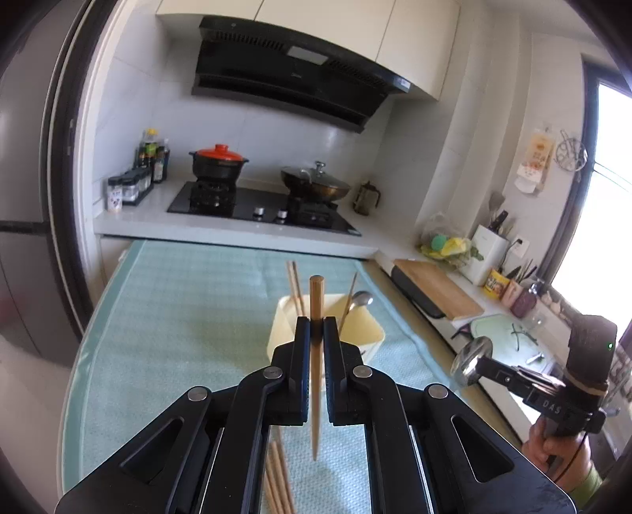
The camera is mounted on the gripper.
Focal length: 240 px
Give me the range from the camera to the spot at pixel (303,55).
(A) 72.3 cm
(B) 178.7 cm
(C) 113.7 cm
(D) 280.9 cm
(A)
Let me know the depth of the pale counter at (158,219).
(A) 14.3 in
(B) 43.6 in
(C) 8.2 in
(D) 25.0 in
(D)
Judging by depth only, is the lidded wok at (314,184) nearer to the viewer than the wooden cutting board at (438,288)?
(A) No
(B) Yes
(A)
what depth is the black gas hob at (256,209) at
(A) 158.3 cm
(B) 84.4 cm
(B)
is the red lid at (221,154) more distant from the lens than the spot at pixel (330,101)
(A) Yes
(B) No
(B)
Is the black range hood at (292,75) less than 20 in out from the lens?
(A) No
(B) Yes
(A)
